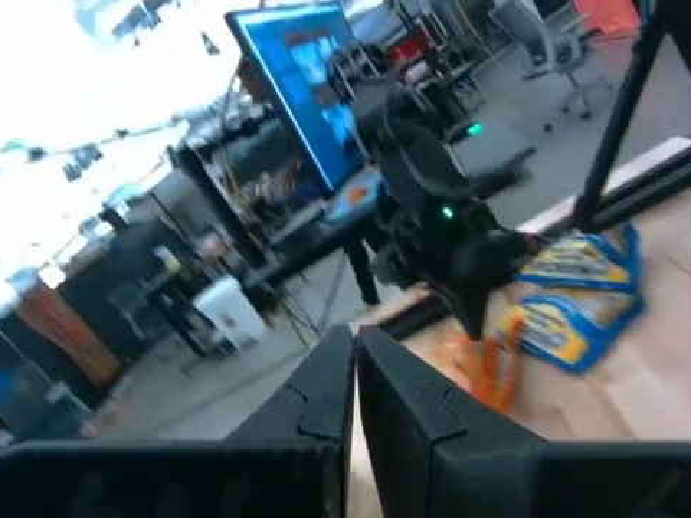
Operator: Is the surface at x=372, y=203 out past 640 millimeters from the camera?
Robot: yes
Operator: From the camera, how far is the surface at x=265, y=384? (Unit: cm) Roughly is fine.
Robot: 327 centimeters
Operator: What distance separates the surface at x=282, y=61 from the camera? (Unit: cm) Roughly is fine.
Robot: 100 centimeters
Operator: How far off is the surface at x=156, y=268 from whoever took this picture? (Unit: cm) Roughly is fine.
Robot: 445 centimeters
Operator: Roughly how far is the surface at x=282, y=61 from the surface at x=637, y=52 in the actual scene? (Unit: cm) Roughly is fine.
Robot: 66 centimeters
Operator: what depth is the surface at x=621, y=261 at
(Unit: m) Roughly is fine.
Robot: 0.56 meters
